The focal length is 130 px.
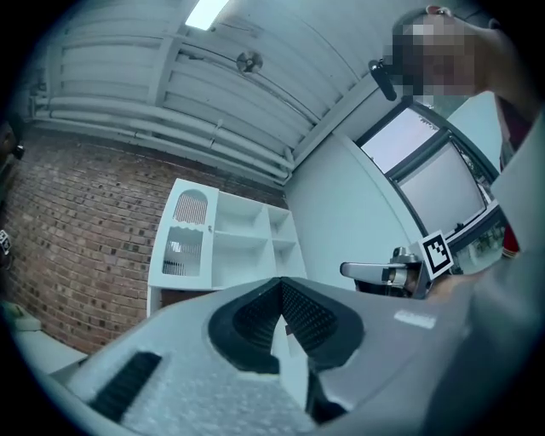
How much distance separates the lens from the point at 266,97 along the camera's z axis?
1.112 metres

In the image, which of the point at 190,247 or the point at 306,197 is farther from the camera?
the point at 306,197

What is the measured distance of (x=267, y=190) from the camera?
174.2 cm

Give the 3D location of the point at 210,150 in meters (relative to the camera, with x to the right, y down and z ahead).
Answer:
(-0.684, -0.709, 1.204)

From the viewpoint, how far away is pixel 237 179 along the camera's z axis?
1.506 metres

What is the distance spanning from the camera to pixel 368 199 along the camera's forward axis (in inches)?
37.05

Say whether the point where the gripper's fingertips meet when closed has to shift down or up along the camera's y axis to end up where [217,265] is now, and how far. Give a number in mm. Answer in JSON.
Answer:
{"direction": "down", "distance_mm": 299}

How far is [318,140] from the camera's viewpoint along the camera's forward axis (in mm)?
1435

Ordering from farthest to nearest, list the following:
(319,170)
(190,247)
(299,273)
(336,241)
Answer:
1. (319,170)
2. (336,241)
3. (299,273)
4. (190,247)

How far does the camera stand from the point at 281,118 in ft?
4.416

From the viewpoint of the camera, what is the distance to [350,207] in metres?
1.069

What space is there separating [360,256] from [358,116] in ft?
4.978

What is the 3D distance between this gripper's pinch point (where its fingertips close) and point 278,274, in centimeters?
106.2

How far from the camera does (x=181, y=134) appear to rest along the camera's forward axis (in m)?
0.946

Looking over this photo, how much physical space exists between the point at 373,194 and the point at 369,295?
1164 mm

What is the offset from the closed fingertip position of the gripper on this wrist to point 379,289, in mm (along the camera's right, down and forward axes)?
(165, 67, 50)

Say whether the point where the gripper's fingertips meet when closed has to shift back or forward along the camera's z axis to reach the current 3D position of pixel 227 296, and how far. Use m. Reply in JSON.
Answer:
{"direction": "back", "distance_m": 0.034}

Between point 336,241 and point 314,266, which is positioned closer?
point 336,241

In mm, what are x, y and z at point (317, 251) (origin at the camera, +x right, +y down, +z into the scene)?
(443, 368, 1274)

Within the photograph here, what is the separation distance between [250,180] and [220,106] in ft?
3.163

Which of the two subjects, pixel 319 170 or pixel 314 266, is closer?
pixel 314 266

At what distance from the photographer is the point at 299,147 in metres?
1.644

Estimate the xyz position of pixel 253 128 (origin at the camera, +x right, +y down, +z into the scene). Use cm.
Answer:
(-26.4, -109.6, 139.9)

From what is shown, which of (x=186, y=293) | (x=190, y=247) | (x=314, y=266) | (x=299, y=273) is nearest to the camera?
(x=186, y=293)

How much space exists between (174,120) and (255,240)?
129.1 cm

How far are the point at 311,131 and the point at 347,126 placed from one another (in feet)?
1.572

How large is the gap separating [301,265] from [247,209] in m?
0.667
